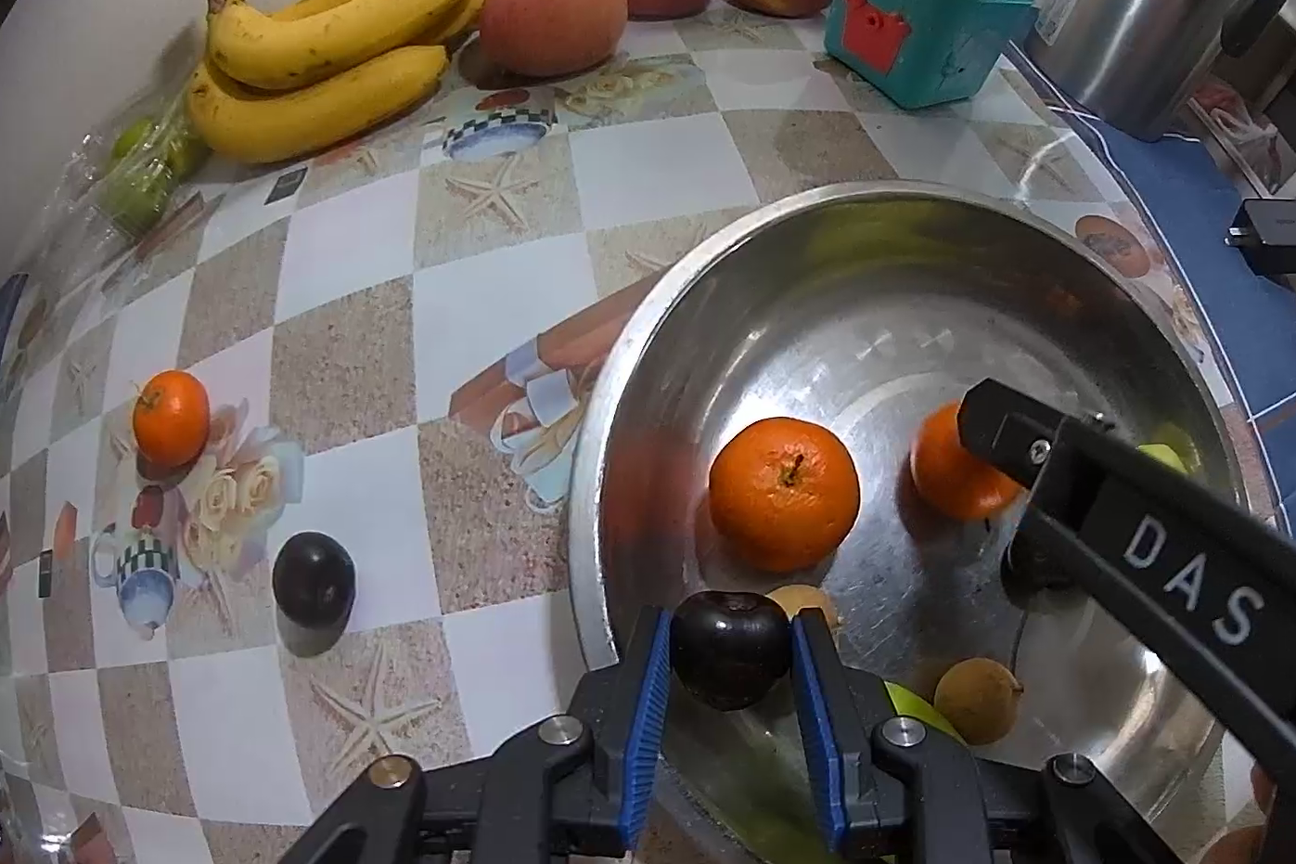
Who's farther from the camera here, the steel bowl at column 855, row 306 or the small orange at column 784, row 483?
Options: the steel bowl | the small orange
the steel bowl
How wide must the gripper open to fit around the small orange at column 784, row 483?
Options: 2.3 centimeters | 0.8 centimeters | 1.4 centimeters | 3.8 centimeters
3.8 centimeters
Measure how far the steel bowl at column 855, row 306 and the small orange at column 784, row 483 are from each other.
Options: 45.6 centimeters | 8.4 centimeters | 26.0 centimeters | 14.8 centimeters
8.4 centimeters
